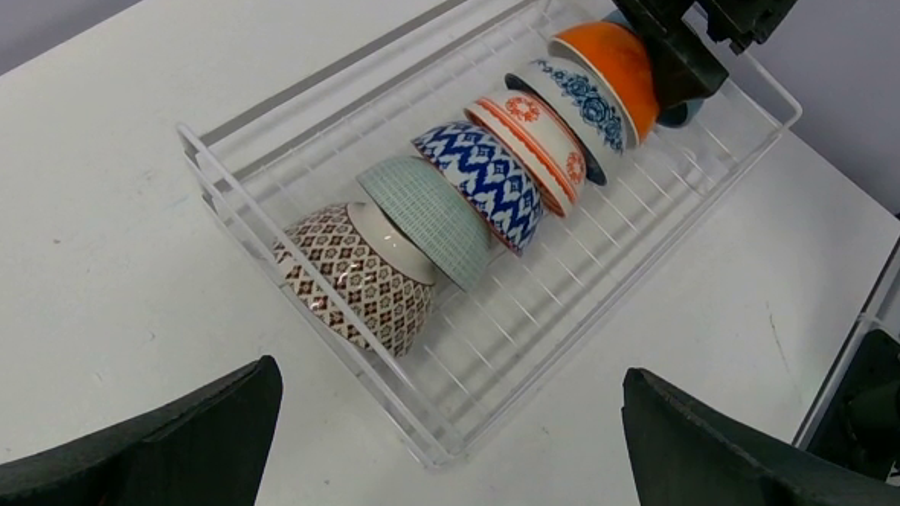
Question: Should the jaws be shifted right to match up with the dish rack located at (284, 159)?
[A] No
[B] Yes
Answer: A

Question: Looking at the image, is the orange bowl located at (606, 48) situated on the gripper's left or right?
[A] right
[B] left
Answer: A

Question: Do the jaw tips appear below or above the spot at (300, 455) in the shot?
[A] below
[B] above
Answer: B

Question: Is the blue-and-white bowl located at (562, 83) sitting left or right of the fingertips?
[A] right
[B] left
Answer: A

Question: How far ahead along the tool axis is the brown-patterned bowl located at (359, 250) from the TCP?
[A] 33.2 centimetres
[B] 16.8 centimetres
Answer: B

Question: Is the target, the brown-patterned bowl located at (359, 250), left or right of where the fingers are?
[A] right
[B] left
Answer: B

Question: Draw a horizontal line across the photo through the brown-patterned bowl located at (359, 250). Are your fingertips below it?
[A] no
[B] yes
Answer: B

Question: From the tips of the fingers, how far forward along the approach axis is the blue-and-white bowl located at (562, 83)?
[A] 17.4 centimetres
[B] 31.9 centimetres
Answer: B

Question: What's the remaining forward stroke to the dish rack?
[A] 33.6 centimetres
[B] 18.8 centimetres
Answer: A

